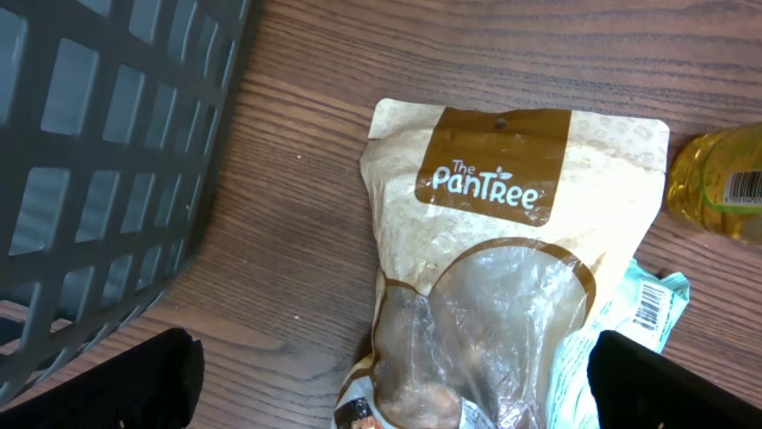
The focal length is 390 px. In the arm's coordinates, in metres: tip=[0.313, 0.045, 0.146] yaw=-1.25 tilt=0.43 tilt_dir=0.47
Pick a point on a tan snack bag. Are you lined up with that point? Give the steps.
Tan snack bag: at (514, 194)
Where the gripper would land: (394, 272)
Offset right in the image: about 0.060 m
Offset up in the image: about 0.042 m
Image right, in the arm's axes = (cos(yaw), sin(yaw)) = (cos(-1.25), sin(-1.25)) = (0.315, -0.949)
Image up, in the arm's axes = (-sin(yaw), cos(yaw)) = (0.949, 0.315)
Move = offset right * image right + offset up * image up = 0.060 * (0.315, -0.949) + 0.042 * (0.949, 0.315) = (0.059, -0.044) m
Goal = tip + move = (0.313, 0.045) + (0.059, -0.044) = (0.372, 0.001) m
Length of the move = sqrt(0.059^2 + (-0.044)^2) = 0.074 m
Lined up (within 0.02 m)? 0.074 >= 0.02, so no
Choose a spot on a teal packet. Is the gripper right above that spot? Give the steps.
Teal packet: at (641, 311)
Where the gripper would land: (394, 272)
Offset right in the image: about 0.138 m
Offset up in the image: about -0.022 m
Image right, in the arm's axes = (cos(yaw), sin(yaw)) = (cos(-1.25), sin(-1.25)) = (0.315, -0.949)
Image up, in the arm's axes = (-sin(yaw), cos(yaw)) = (0.949, 0.315)
Move = offset right * image right + offset up * image up = 0.138 * (0.315, -0.949) + (-0.022) * (0.949, 0.315) = (0.023, -0.138) m
Goal = tip + move = (0.313, 0.045) + (0.023, -0.138) = (0.336, -0.093) m
Length of the move = sqrt(0.023^2 + (-0.138)^2) = 0.140 m
Lined up (within 0.02 m)? 0.140 >= 0.02, so no
